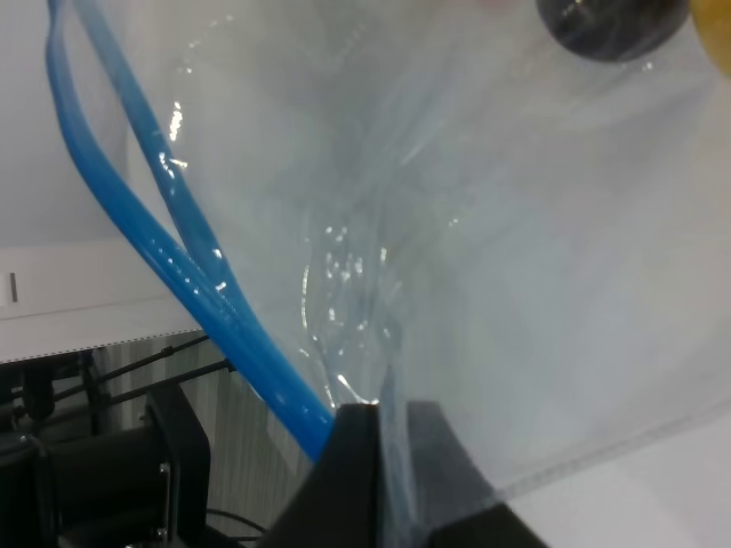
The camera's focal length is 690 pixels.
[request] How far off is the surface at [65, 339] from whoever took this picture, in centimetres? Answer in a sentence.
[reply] From the viewpoint of this photo, the surface at [65, 339] is 99.2 centimetres away.
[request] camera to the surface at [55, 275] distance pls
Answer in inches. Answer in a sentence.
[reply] The depth of the surface at [55, 275] is 36.6 inches.
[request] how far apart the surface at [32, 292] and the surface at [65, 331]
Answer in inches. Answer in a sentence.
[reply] The vector from the surface at [32, 292] to the surface at [65, 331] has a length of 3.1 inches.
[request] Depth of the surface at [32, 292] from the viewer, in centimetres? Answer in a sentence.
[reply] The range from the camera to the surface at [32, 292] is 93.6 centimetres.
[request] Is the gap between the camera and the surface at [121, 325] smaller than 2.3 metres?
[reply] Yes
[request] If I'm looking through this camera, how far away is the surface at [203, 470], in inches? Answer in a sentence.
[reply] The surface at [203, 470] appears at a camera distance of 23.4 inches.
